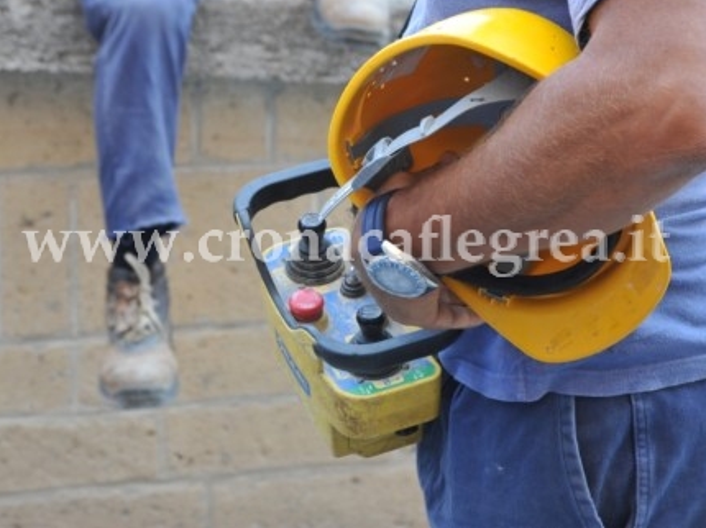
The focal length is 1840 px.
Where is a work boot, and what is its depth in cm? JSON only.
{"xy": [138, 336], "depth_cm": 244.6}
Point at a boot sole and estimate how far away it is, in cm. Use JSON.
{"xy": [142, 397], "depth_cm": 246.0}
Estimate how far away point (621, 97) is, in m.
1.47
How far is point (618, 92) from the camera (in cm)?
147.2
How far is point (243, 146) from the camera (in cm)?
252.3
